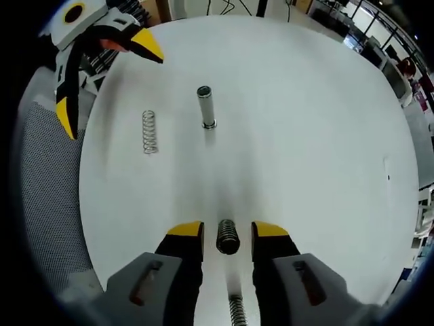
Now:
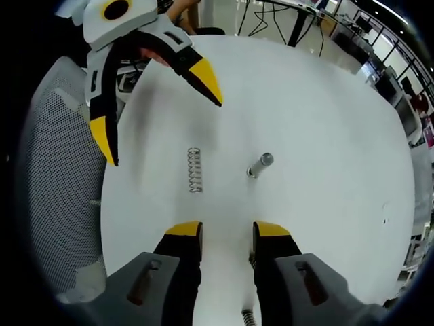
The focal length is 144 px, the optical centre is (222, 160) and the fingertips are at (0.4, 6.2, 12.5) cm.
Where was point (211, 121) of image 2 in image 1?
[168, 87]
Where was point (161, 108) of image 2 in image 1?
[127, 91]
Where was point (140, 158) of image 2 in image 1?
[108, 140]
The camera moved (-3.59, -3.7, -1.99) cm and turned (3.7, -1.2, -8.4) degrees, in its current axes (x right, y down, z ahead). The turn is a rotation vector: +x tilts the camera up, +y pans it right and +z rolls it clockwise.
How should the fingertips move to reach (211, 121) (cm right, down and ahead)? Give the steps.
Match in image 1: (168, 87)
Lens distortion: too large to triangulate
Estimated depth ≈ 19.4 cm
Right of the camera ≈ -1.4 cm
Down from the camera ≈ -5.5 cm
Offset = (right, down, depth) − fingertips = (-1.4, -5.5, 19.4) − (0.4, 6.2, 12.5) = (-1.8, -11.7, 6.9) cm
If I closed now, would that point be between the fingertips? no
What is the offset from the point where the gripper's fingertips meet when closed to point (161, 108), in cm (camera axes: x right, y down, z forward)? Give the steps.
Match in image 1: (127, 91)
Lens distortion: too large to triangulate
Estimated depth ≈ 20.0 cm
Right of the camera ≈ -9.5 cm
Down from the camera ≈ -8.2 cm
Offset = (right, down, depth) − fingertips = (-9.5, -8.2, 20.0) − (0.4, 6.2, 12.5) = (-9.9, -14.4, 7.5) cm
If I closed now, would that point be between the fingertips? no
